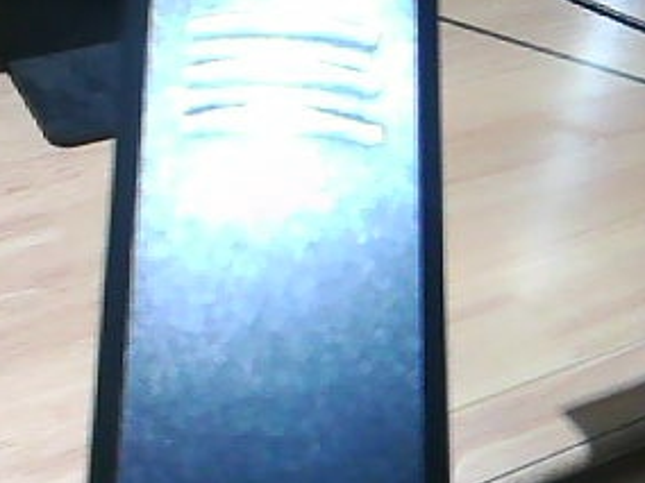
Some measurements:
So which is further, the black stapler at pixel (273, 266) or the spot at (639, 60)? The spot at (639, 60)
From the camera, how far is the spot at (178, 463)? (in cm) About 9.1 centimetres
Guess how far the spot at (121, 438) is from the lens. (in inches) About 3.7 inches
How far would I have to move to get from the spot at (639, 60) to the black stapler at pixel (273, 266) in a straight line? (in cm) About 67.9 centimetres
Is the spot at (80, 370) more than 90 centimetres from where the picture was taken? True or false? False
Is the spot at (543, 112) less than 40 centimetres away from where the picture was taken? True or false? False
